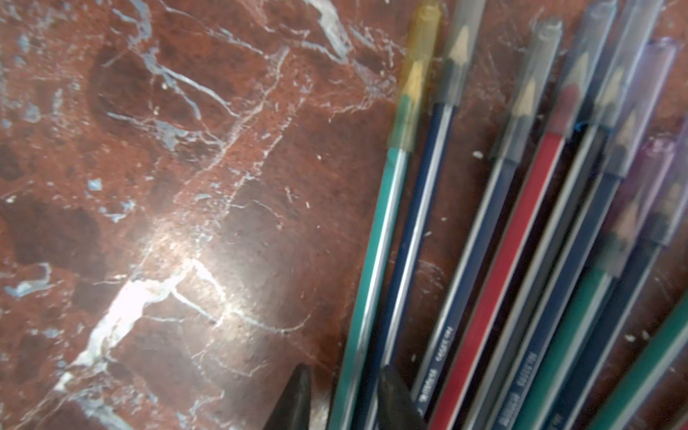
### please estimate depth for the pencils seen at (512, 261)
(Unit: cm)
10.2 centimetres

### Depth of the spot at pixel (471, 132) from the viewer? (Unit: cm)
10.6 centimetres

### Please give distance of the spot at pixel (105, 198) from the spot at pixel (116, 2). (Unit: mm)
61 millimetres

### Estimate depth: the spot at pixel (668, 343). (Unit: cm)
10.6 centimetres

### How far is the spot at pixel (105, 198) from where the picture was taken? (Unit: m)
0.101 metres

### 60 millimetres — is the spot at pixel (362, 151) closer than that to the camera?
nope

